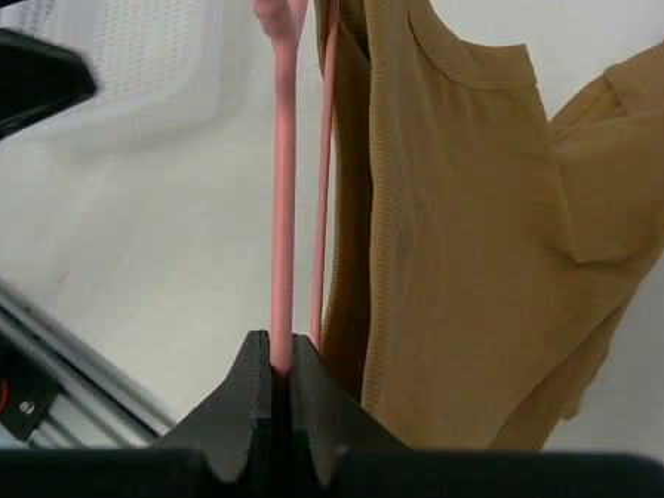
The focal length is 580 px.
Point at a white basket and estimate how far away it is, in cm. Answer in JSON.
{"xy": [156, 14], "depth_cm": 69.3}
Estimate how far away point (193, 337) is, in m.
0.544
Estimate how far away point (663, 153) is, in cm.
40.2
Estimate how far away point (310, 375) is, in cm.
10.8
